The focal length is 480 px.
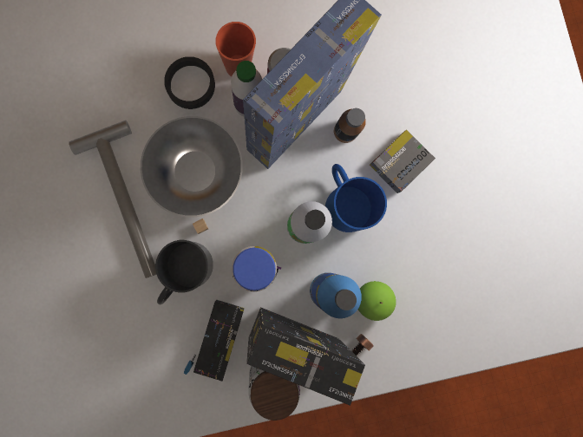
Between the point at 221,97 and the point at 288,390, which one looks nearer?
the point at 288,390

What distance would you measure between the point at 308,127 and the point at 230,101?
6.08 inches

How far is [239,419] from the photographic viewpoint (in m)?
0.857

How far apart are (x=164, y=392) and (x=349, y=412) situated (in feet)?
3.335

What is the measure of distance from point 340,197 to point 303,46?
343mm

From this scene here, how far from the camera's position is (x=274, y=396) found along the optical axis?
735 mm

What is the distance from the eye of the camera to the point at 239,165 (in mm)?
846

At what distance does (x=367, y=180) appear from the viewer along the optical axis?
812 mm

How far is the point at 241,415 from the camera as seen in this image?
0.858m

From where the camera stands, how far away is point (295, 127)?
0.761 m

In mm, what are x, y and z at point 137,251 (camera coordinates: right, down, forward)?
(-274, 58, 842)

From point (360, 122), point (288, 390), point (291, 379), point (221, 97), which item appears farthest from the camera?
point (221, 97)

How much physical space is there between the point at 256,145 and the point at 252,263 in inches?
7.69

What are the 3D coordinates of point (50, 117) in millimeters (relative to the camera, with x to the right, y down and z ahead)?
(-450, -190, 872)

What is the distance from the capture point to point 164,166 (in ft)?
2.853

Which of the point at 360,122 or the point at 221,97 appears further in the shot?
the point at 221,97

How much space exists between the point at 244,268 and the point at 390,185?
13.25 inches

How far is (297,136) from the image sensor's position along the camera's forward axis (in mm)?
880

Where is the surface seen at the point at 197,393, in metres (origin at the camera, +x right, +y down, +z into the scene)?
(-0.169, 0.313, 0.855)

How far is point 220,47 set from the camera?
2.719 feet

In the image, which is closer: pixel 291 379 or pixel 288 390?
pixel 291 379

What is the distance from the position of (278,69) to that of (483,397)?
1.549 m

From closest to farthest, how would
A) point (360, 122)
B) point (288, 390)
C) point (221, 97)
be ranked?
1. point (288, 390)
2. point (360, 122)
3. point (221, 97)
